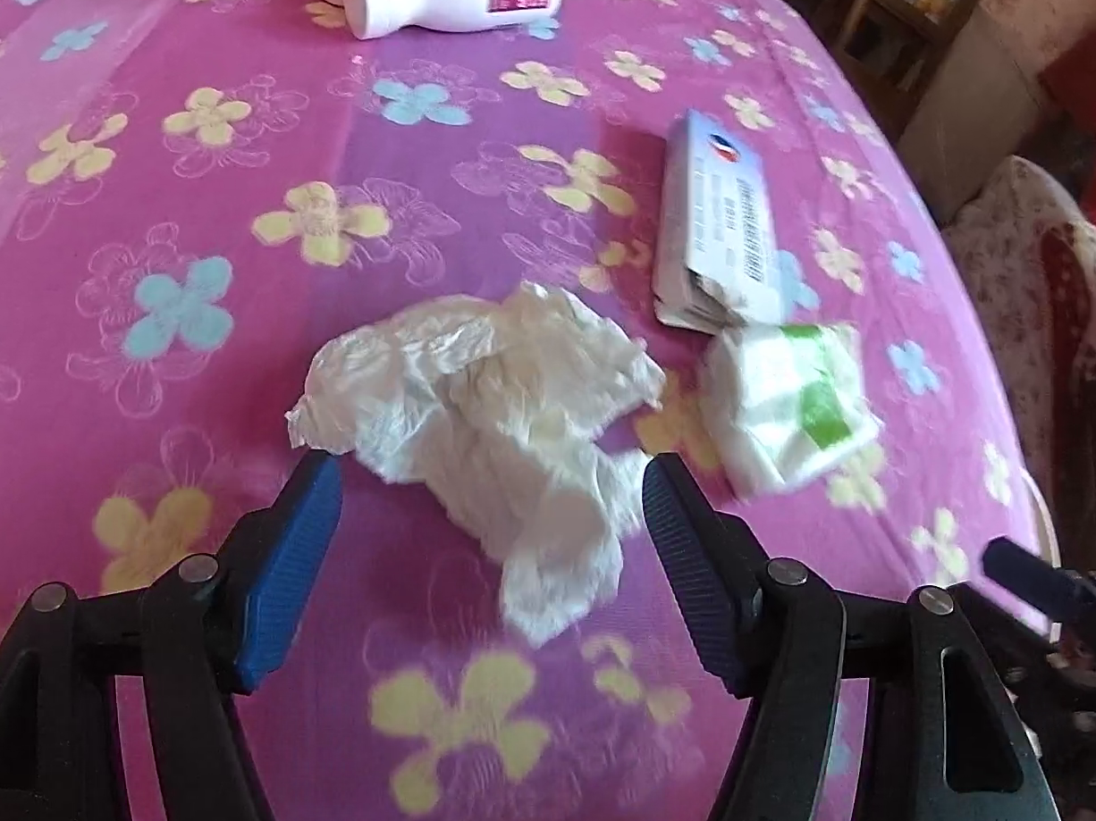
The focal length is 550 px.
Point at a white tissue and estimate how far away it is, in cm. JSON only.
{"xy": [481, 400], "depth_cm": 13.2}
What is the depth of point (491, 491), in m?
0.128
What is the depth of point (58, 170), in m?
0.160
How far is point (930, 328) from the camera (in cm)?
24.8
